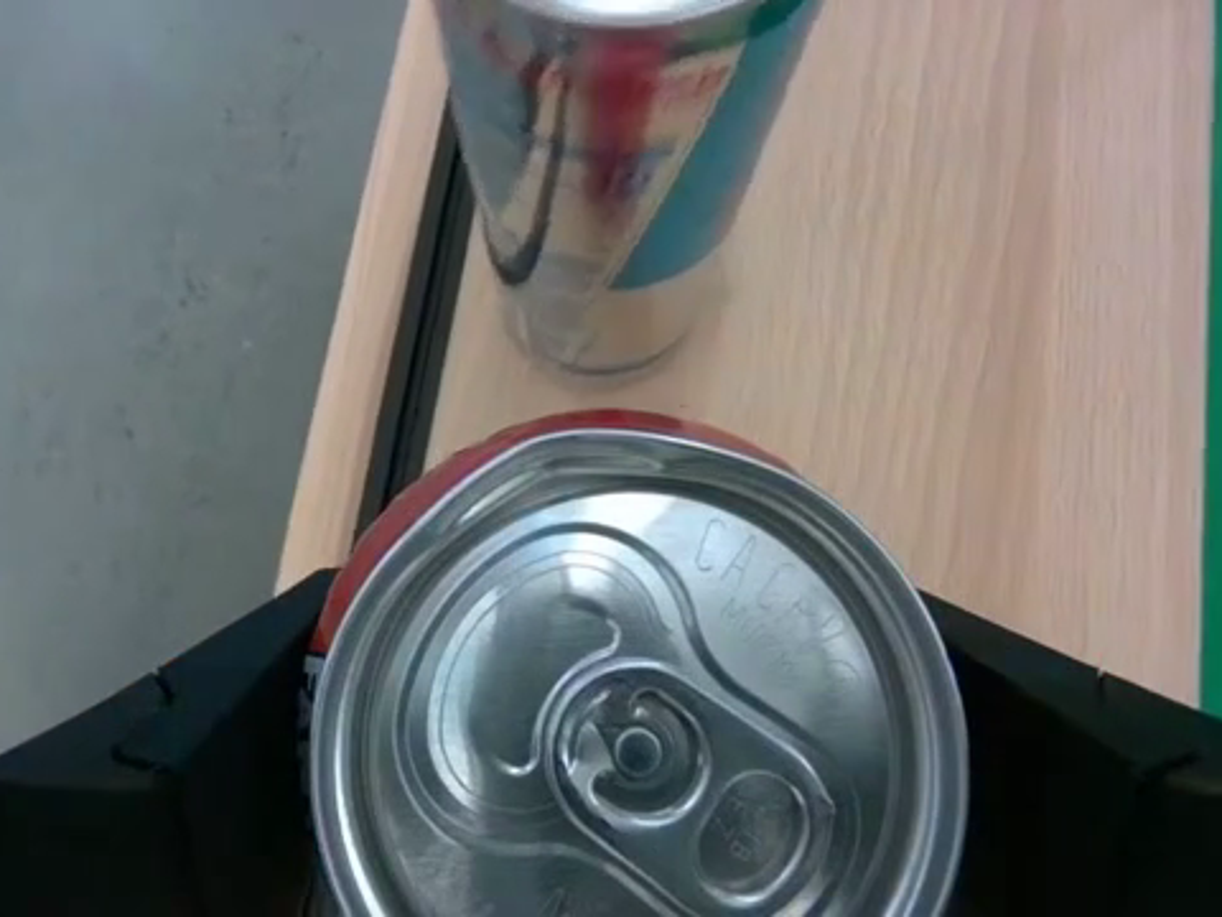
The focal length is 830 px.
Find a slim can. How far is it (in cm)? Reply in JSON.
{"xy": [637, 714], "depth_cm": 7.1}
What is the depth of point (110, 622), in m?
1.06
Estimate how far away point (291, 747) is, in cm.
8.1
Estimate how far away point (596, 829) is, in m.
0.07
